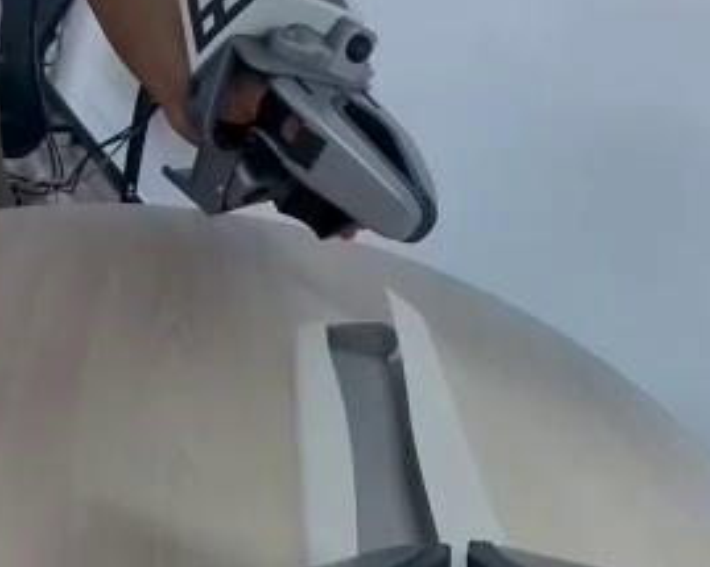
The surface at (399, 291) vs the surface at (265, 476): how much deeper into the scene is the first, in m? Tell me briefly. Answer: Depth difference is 0.183 metres.
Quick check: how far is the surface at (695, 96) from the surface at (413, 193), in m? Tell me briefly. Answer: Roughly 0.639 metres in a straight line.
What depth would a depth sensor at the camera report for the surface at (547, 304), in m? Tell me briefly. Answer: Its depth is about 0.697 metres.
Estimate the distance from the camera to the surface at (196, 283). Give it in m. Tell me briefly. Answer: It's 0.245 metres away.
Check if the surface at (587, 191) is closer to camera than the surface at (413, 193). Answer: No
